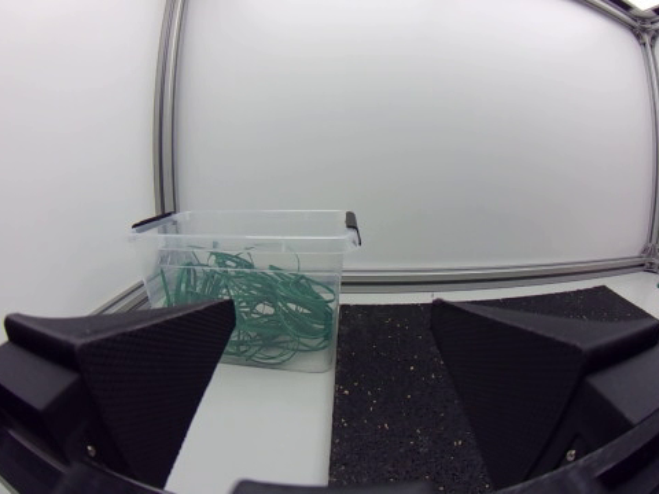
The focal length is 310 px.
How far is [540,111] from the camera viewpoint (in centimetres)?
53.4

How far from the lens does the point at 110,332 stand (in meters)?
0.049

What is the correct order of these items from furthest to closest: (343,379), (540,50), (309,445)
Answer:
1. (540,50)
2. (343,379)
3. (309,445)

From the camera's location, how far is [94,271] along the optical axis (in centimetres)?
40.1

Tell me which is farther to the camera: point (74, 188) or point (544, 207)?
point (544, 207)

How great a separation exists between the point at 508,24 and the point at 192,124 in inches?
29.50

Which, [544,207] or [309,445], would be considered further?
[544,207]

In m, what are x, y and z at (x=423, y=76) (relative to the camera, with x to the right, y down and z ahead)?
(0.190, -0.340, 0.536)

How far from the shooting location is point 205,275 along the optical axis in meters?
0.327

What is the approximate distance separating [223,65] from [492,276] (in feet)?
2.386

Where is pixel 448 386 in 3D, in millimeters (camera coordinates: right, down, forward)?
(131, 158, 306)

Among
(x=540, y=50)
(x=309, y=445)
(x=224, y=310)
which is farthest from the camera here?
(x=540, y=50)

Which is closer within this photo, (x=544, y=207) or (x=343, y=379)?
(x=343, y=379)

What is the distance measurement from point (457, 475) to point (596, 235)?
2.495 feet

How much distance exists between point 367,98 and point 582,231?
0.632 meters

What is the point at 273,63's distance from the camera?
0.544m

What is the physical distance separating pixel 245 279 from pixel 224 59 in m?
0.498

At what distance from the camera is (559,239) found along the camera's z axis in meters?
0.611

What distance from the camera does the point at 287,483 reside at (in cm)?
20.1

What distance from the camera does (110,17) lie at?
0.325 meters

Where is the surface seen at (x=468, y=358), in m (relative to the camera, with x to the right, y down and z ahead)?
(0.040, 0.033, 0.080)

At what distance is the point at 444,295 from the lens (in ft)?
1.894

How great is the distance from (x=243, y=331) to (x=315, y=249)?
0.461 feet
